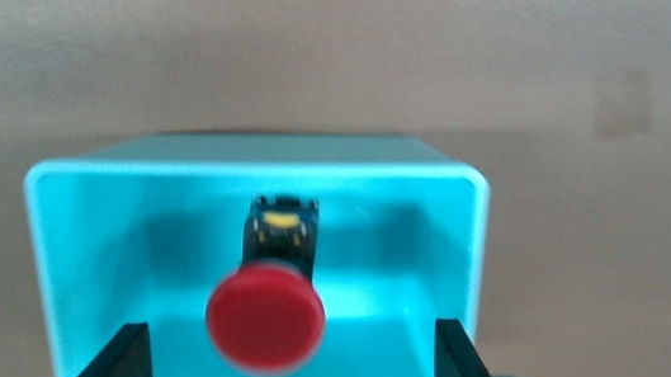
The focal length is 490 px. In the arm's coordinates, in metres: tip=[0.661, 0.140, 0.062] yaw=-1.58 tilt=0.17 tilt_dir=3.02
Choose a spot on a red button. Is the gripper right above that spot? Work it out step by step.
Red button: pixel (264, 310)
Going straight down, the gripper lands at: (295, 333)
Offset right in the picture ~ -0.008 m
Offset up in the picture ~ 0.015 m
Picture right, in the arm's axes = (cos(yaw), sin(yaw)) = (cos(-1.58), sin(-1.58)) = (-0.009, -1.000)
Picture up, in the arm's axes = (-sin(yaw), cos(yaw)) = (1.000, -0.009)
Move = offset right * picture right + offset up * picture up = -0.008 * (-0.009, -1.000) + 0.015 * (1.000, -0.009) = (0.015, 0.008) m
Goal = tip + move = (0.661, 0.140) + (0.015, 0.008) = (0.676, 0.148) m
Length of the move = sqrt(0.015**2 + 0.008**2) = 0.017 m
Lined up (within 0.02 m)? 0.017 < 0.02, so yes
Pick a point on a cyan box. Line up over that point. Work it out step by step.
Cyan box: pixel (137, 218)
Going straight down, the gripper lands at: (295, 333)
Offset right in the picture ~ -0.074 m
Offset up in the picture ~ 0.017 m
Picture right, in the arm's axes = (cos(yaw), sin(yaw)) = (cos(-1.58), sin(-1.58)) = (-0.009, -1.000)
Picture up, in the arm's axes = (-sin(yaw), cos(yaw)) = (1.000, -0.009)
Move = offset right * picture right + offset up * picture up = -0.074 * (-0.009, -1.000) + 0.017 * (1.000, -0.009) = (0.018, 0.074) m
Goal = tip + move = (0.661, 0.140) + (0.018, 0.074) = (0.679, 0.214) m
Length of the move = sqrt(0.018**2 + 0.074**2) = 0.076 m
Lined up to begin with (within 0.02 m)? 0.076 >= 0.02, so no
